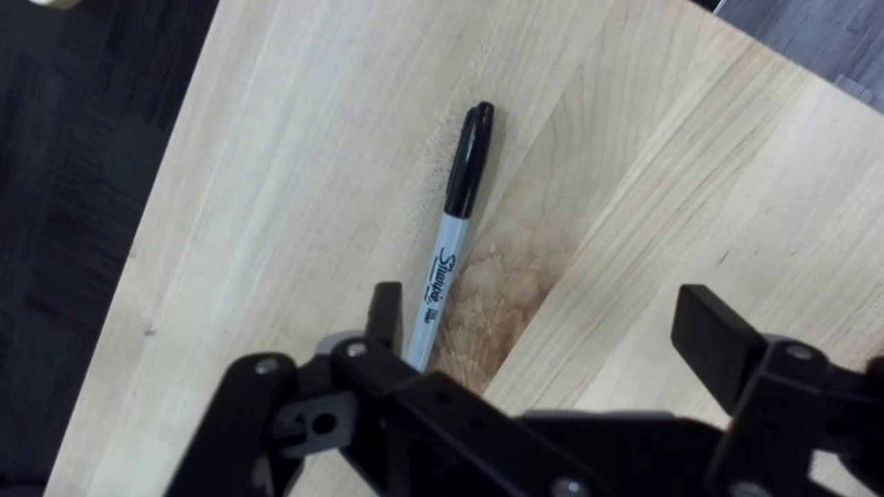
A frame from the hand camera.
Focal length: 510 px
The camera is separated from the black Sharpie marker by 219mm.
